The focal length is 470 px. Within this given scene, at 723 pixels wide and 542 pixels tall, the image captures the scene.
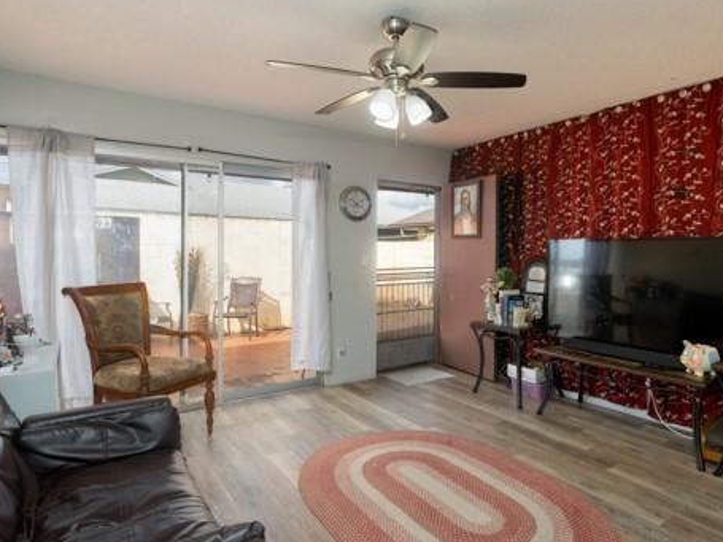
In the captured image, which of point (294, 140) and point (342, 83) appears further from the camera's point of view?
point (294, 140)

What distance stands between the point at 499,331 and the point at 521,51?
2.34 meters

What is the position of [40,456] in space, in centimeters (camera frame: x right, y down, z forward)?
(-129, 76, 210)

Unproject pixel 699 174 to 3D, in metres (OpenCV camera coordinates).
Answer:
(2.39, -0.68, 3.07)

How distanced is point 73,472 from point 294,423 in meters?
1.78

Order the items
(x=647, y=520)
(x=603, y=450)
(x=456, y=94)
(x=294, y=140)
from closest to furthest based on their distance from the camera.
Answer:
(x=647, y=520), (x=603, y=450), (x=456, y=94), (x=294, y=140)

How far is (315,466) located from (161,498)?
1.27 metres

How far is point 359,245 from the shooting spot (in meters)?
4.83

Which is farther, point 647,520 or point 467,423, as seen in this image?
point 467,423

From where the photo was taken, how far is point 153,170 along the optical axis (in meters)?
4.05

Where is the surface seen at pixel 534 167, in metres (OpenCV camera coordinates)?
(1.68, -1.00, 4.38)

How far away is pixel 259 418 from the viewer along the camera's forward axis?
3826 millimetres

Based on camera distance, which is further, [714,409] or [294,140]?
[294,140]

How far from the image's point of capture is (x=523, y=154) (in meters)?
4.50

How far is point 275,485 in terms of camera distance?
2.74m

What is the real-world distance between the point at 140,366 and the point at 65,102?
196cm

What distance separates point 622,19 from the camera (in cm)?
225

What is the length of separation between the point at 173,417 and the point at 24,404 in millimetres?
790

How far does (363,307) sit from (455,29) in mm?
2968

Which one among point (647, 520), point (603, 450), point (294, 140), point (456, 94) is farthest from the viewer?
point (294, 140)

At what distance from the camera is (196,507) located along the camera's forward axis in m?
1.74

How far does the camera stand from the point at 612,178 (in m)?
3.65

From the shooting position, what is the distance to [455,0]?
220 centimetres
